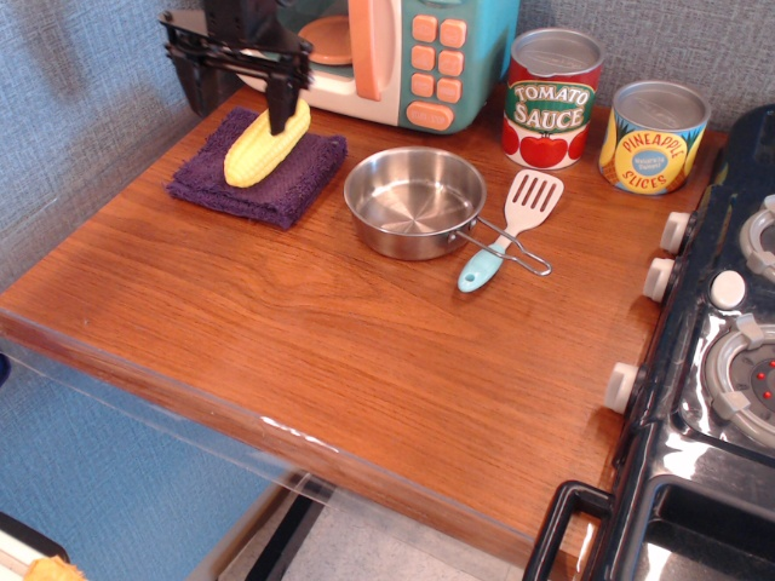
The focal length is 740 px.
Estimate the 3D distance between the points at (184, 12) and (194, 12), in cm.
0.6
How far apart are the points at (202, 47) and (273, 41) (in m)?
0.054
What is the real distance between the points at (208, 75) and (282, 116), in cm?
6.3
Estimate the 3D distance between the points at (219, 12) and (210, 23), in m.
0.012
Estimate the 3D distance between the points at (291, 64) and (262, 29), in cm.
3.0
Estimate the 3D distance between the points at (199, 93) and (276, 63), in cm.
6.0
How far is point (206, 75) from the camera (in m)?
0.498
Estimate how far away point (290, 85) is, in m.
0.470
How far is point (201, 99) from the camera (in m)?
0.501
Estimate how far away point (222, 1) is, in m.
0.435
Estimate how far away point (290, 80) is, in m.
0.467
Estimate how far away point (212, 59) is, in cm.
47.9
